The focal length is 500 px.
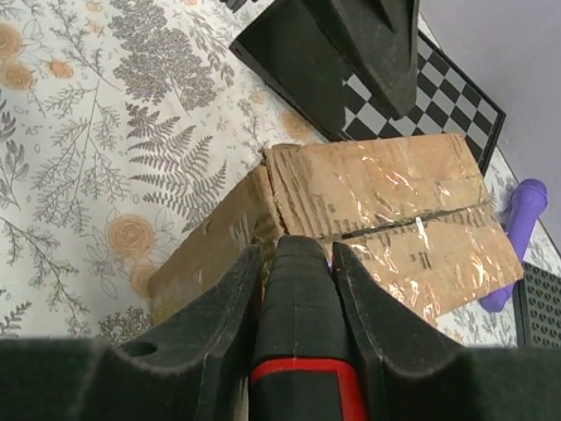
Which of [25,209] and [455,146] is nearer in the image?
[455,146]

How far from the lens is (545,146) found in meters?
0.734

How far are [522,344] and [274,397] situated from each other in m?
0.603

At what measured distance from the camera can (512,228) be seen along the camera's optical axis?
645mm

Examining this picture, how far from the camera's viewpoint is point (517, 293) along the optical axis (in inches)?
24.35

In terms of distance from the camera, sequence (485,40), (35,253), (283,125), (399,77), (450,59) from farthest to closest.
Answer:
(450,59) > (485,40) > (283,125) > (35,253) > (399,77)

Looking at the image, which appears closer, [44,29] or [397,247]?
[397,247]

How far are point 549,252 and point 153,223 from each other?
58.0 centimetres

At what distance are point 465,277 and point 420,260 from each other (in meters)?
0.034

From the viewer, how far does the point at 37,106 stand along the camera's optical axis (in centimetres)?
43.6

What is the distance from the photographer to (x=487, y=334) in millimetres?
575

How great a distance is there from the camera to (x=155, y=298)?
39.5cm

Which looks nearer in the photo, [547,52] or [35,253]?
[35,253]

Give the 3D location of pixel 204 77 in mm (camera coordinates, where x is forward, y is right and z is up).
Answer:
(538, -82, 145)

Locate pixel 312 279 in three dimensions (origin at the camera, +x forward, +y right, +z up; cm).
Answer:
(11.9, 0.8, -1.6)

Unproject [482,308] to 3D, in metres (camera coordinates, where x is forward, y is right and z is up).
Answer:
(0.590, 0.244, -0.118)

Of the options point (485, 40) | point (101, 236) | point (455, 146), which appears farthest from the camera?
point (485, 40)

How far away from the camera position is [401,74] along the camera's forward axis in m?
0.205

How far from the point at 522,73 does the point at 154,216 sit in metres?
0.607

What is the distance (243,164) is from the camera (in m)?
0.513

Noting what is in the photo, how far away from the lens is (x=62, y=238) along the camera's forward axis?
0.399m

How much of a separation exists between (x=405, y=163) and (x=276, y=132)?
0.932ft

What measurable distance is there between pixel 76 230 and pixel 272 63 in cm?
22.8
